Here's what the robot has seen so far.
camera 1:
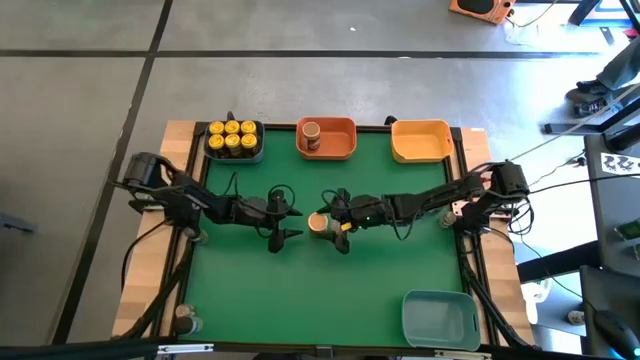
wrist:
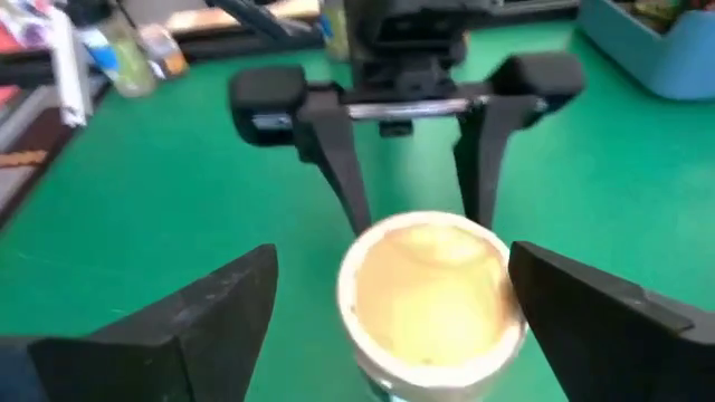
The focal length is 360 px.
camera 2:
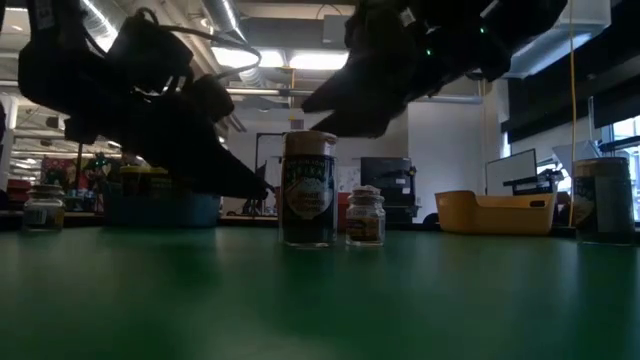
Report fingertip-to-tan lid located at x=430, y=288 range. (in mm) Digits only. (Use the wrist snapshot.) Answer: 27
